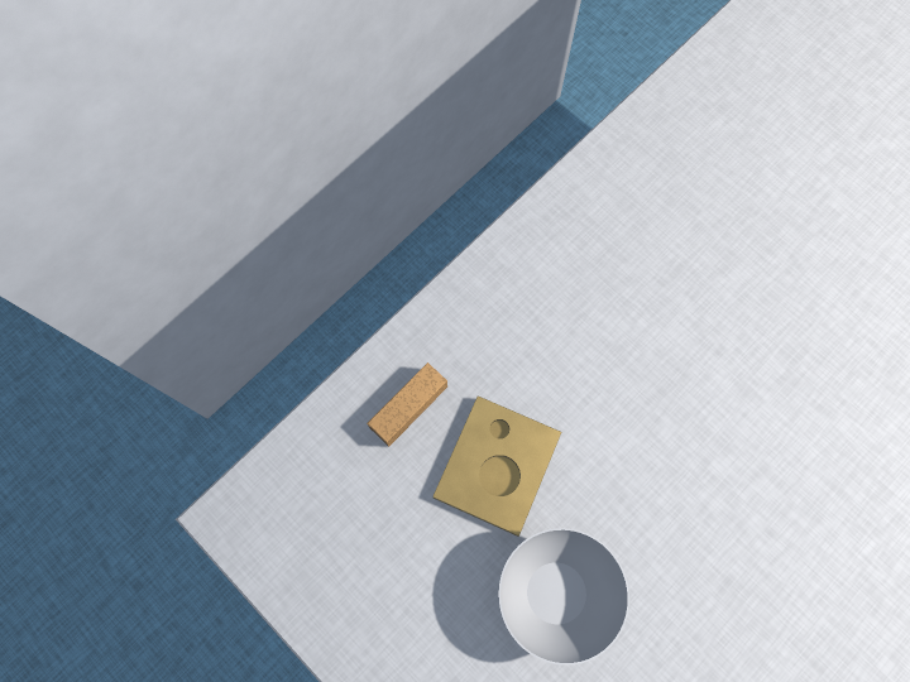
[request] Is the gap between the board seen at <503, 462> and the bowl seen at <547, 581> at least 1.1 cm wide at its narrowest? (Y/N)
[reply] Y
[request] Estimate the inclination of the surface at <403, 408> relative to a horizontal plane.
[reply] 0 deg
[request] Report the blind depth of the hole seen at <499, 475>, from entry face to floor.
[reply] 0.8 cm
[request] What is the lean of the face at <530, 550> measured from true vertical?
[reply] 25 deg
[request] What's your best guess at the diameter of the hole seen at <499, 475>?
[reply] 3.4 cm
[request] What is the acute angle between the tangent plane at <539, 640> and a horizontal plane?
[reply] 61 deg
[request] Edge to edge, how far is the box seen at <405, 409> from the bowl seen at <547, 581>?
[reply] 13.4 cm
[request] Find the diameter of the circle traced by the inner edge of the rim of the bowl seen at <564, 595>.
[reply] 9.4 cm
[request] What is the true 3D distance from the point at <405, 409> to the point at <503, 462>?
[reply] 9.3 cm
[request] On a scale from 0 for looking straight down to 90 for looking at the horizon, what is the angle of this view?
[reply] 16 deg
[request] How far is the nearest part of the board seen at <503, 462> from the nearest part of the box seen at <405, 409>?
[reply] 2.7 cm
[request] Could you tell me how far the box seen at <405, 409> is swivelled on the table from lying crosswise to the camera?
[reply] 46 deg
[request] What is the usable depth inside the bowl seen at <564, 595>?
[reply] 4.5 cm
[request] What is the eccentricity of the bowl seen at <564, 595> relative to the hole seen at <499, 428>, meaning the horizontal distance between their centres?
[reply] 13.7 cm
